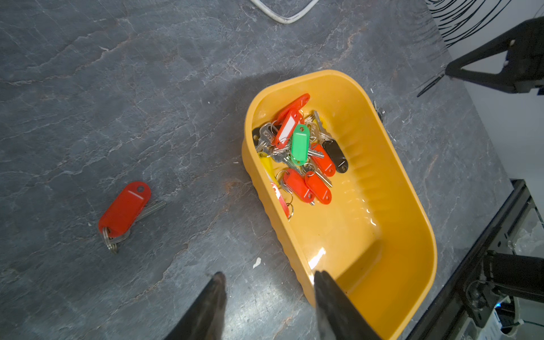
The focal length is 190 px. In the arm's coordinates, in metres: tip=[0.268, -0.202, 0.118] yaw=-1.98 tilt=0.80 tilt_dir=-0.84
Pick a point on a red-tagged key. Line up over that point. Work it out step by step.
Red-tagged key: pixel (320, 190)
Spot straight below the gripper: (227, 249)
Offset right in the picture: about 0.112 m
Offset up in the picture: about 0.062 m
Picture right, in the arm's axes = (cos(yaw), sin(yaw)) = (cos(-1.98), sin(-1.98)) = (-0.398, -0.917)
Picture up, in the arm's axes = (-sin(yaw), cos(yaw)) = (0.917, -0.398)
Move = offset right * picture right + offset up * picture up = 0.112 * (-0.398, -0.917) + 0.062 * (0.917, -0.398) = (0.012, -0.127) m
Target = tip + move = (0.268, -0.202) + (0.012, -0.127) = (0.280, -0.329) m
Length of the move = sqrt(0.012^2 + (-0.127)^2) = 0.128 m
Already lined up (within 0.02 m)? 0.128 >= 0.02, so no
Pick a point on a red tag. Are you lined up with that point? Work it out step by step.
Red tag: pixel (118, 218)
Spot straight below the gripper: (227, 249)
Offset right in the picture: about -0.097 m
Offset up in the picture: about 0.029 m
Picture right, in the arm's axes = (cos(yaw), sin(yaw)) = (cos(-1.98), sin(-1.98)) = (-0.398, -0.917)
Picture up, in the arm's axes = (-sin(yaw), cos(yaw)) = (0.917, -0.398)
Move = offset right * picture right + offset up * picture up = -0.097 * (-0.398, -0.917) + 0.029 * (0.917, -0.398) = (0.065, 0.077) m
Target = tip + move = (0.268, -0.202) + (0.065, 0.077) = (0.333, -0.125) m
Length of the move = sqrt(0.065^2 + 0.077^2) = 0.101 m
Lined up (within 0.02 m)? 0.101 >= 0.02, so no
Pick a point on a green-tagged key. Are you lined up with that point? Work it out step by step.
Green-tagged key: pixel (301, 135)
Spot straight below the gripper: (227, 249)
Offset right in the picture: about 0.082 m
Offset up in the picture: about 0.124 m
Picture right, in the arm's axes = (cos(yaw), sin(yaw)) = (cos(-1.98), sin(-1.98)) = (-0.398, -0.917)
Picture up, in the arm's axes = (-sin(yaw), cos(yaw)) = (0.917, -0.398)
Move = offset right * picture right + offset up * picture up = 0.082 * (-0.398, -0.917) + 0.124 * (0.917, -0.398) = (0.081, -0.125) m
Target = tip + move = (0.268, -0.202) + (0.081, -0.125) = (0.349, -0.327) m
Length of the move = sqrt(0.081^2 + (-0.125)^2) = 0.149 m
Lined up (within 0.02 m)? 0.149 >= 0.02, so no
